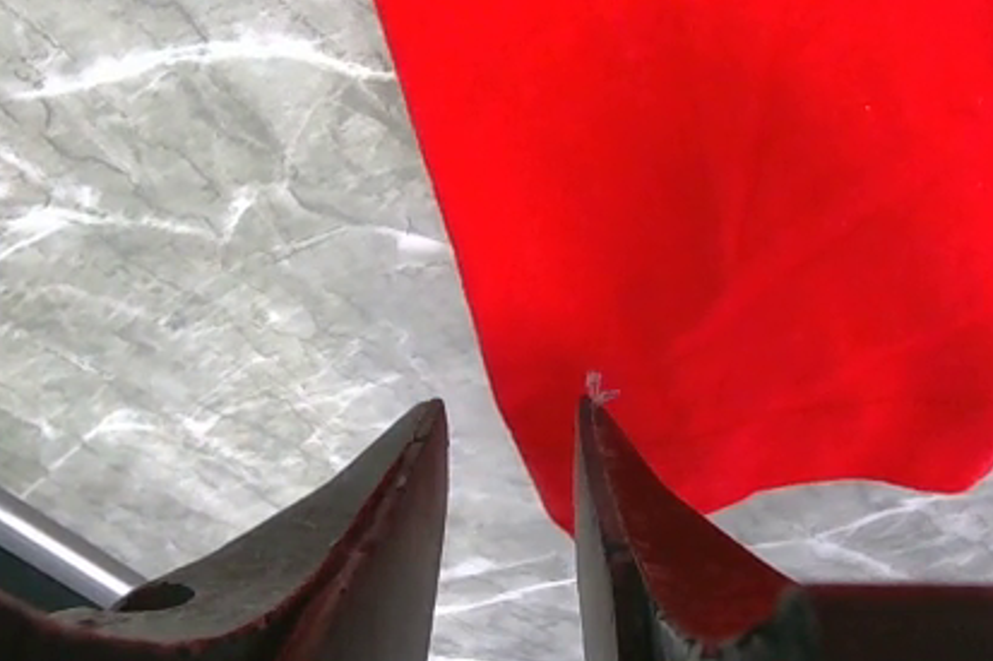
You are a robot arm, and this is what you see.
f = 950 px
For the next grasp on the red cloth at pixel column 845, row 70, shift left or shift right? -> right
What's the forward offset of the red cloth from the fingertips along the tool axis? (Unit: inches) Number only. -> 1.3
